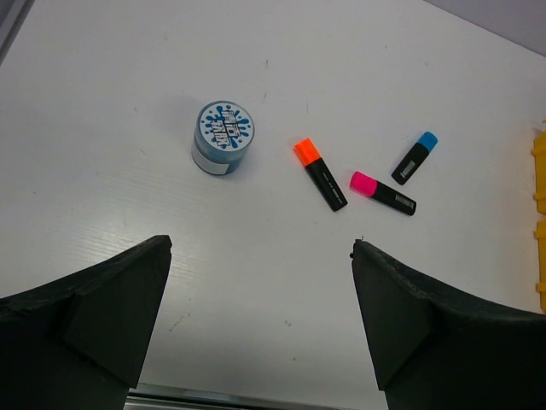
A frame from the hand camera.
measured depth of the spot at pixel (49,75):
38.7 centimeters
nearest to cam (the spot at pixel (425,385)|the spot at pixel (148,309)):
the spot at pixel (425,385)
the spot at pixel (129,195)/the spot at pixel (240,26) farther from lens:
the spot at pixel (240,26)
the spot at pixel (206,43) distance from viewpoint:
45.9 centimeters
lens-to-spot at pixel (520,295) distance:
51.1 centimeters
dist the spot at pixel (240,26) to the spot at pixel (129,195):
29.2 centimeters
